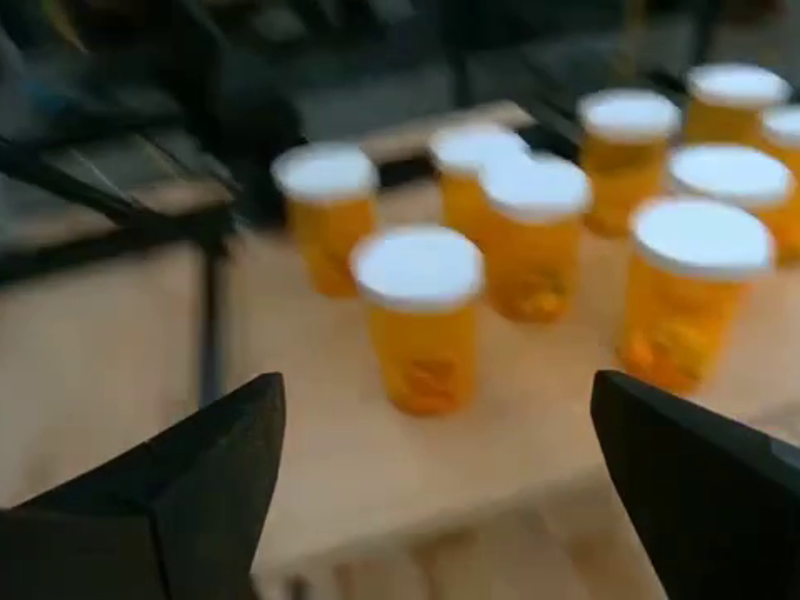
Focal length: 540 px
**What distance along the pointing axis separates the jaws from the white cap at (415,264)?**
9.4 centimeters.

**side-to-side offset of the white cap at (415,264) from fingertips**
Left: 0.4 centimeters.

